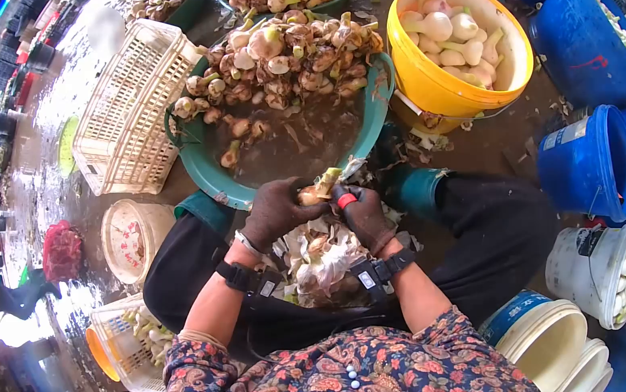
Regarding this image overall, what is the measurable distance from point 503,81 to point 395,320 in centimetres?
56.3

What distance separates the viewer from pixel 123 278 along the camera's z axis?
0.599 m

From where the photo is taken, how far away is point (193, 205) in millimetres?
512

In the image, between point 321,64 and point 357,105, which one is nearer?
point 321,64

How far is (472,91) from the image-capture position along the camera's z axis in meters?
0.331

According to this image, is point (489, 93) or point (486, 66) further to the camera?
point (486, 66)

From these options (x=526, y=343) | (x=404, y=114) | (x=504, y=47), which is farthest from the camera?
(x=404, y=114)

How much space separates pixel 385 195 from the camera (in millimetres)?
605

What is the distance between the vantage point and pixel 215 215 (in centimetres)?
54.0

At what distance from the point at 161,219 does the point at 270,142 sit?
1.346 feet

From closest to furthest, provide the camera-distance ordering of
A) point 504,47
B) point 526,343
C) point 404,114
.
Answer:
1. point 526,343
2. point 504,47
3. point 404,114

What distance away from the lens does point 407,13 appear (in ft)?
1.251

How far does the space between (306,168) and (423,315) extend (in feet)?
1.414

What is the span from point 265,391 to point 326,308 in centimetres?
38.3

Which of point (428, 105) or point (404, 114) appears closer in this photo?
point (428, 105)

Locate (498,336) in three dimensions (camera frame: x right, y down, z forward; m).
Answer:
(0.422, 0.318, 0.379)

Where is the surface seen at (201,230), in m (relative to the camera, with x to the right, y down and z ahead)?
(-0.239, 0.070, 0.488)

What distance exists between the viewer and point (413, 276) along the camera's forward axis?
1.083ft

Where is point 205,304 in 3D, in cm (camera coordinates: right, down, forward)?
(-15.0, 14.8, 29.5)

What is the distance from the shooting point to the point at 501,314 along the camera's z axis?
1.383 ft

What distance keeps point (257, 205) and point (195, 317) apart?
192mm

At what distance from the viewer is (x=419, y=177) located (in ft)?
1.562

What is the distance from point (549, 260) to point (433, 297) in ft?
2.325
